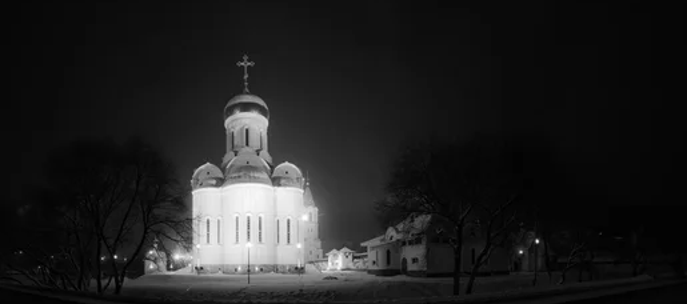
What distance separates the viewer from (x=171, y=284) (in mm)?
45305

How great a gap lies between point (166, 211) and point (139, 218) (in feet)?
7.10

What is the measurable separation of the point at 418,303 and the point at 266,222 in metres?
49.8

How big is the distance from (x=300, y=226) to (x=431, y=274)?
21355 mm

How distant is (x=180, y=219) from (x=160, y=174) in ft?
12.1

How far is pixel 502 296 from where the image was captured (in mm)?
20428

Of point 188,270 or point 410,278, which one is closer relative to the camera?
point 410,278

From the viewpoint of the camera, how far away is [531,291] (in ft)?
79.4

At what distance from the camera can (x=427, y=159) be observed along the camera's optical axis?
32270 millimetres

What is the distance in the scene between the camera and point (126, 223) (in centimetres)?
3608

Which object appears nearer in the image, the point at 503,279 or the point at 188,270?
the point at 503,279

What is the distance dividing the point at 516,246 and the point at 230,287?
122 feet

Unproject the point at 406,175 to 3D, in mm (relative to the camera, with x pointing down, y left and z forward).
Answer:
(1373, -3667, 32282)

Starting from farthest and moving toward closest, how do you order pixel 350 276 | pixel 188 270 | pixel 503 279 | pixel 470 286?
pixel 188 270 > pixel 350 276 > pixel 503 279 > pixel 470 286

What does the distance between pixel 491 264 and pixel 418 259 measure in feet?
25.7

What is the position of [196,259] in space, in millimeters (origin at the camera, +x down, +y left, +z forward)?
(13241, 18086, 66922)

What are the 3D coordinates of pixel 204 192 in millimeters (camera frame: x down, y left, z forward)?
(5156, 17560, 68843)

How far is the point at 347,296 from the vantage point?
35239 millimetres

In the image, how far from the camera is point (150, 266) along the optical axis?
75.3 meters

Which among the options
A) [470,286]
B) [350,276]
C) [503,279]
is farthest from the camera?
[350,276]

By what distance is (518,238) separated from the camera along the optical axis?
6204 cm

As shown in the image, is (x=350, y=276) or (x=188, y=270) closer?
(x=350, y=276)

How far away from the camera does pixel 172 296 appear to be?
1418 inches
